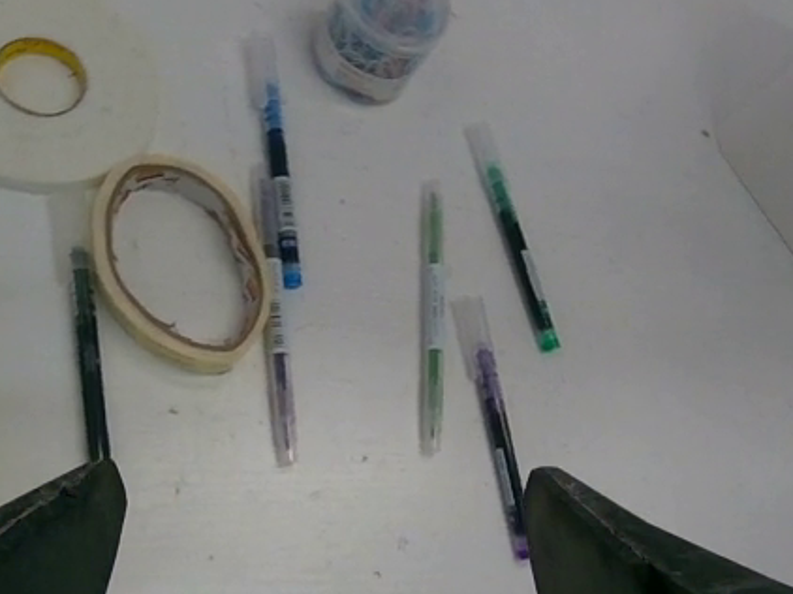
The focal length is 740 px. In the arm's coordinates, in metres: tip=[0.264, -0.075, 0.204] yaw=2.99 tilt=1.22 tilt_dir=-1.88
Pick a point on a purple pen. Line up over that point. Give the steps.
Purple pen: pixel (466, 311)
Where the gripper would land: (167, 557)
Error right in the picture ≈ 0.150 m
Error up in the picture ≈ 0.136 m
Picture right, in the arm's axes = (cos(yaw), sin(yaw)) = (cos(2.99), sin(2.99)) = (-0.989, 0.151)
Picture up, in the arm's axes = (-sin(yaw), cos(yaw)) = (-0.151, -0.989)
Move = error right × picture right + error up × picture up = 0.150 × (-0.989, 0.151) + 0.136 × (-0.151, -0.989) = (-0.169, -0.112) m
Goal = tip + move = (0.264, -0.075) + (-0.169, -0.112) = (0.095, -0.187) m
Distance to move = √((-0.169)² + (-0.112)²) = 0.203 m
Already lined up (within 0.02 m)? 0.203 ≥ 0.02, so no
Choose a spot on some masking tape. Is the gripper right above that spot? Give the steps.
Masking tape: pixel (145, 173)
Where the gripper would land: (167, 557)
Error right in the picture ≈ -0.026 m
Error up in the picture ≈ 0.174 m
Picture right, in the arm's axes = (cos(yaw), sin(yaw)) = (cos(2.99), sin(2.99)) = (-0.989, 0.151)
Picture up, in the arm's axes = (-sin(yaw), cos(yaw)) = (-0.151, -0.989)
Move = error right × picture right + error up × picture up = -0.026 × (-0.989, 0.151) + 0.174 × (-0.151, -0.989) = (-0.001, -0.176) m
Goal = tip + move = (0.264, -0.075) + (-0.001, -0.176) = (0.263, -0.251) m
Distance to move = √((-0.001)² + (-0.176)²) = 0.176 m
Lined up (within 0.02 m)? 0.176 ≥ 0.02, so no
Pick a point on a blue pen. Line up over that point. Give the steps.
Blue pen: pixel (258, 51)
Where the gripper would land: (167, 557)
Error right in the picture ≈ 0.027 m
Error up in the picture ≈ 0.267 m
Picture right, in the arm's axes = (cos(yaw), sin(yaw)) = (cos(2.99), sin(2.99)) = (-0.989, 0.151)
Picture up, in the arm's axes = (-sin(yaw), cos(yaw)) = (-0.151, -0.989)
Move = error right × picture right + error up × picture up = 0.027 × (-0.989, 0.151) + 0.267 × (-0.151, -0.989) = (-0.067, -0.260) m
Goal = tip + move = (0.264, -0.075) + (-0.067, -0.260) = (0.197, -0.335) m
Distance to move = √((-0.067)² + (-0.260)²) = 0.268 m
Already lined up (within 0.02 m)? 0.268 ≥ 0.02, so no
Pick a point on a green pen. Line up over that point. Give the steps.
Green pen: pixel (433, 213)
Where the gripper would land: (167, 557)
Error right in the picture ≈ 0.130 m
Error up in the picture ≈ 0.190 m
Picture right, in the arm's axes = (cos(yaw), sin(yaw)) = (cos(2.99), sin(2.99)) = (-0.989, 0.151)
Picture up, in the arm's axes = (-sin(yaw), cos(yaw)) = (-0.151, -0.989)
Move = error right × picture right + error up × picture up = 0.130 × (-0.989, 0.151) + 0.190 × (-0.151, -0.989) = (-0.157, -0.168) m
Goal = tip + move = (0.264, -0.075) + (-0.157, -0.168) = (0.107, -0.243) m
Distance to move = √((-0.157)² + (-0.168)²) = 0.230 m
Already lined up (within 0.02 m)? 0.230 ≥ 0.02, so no
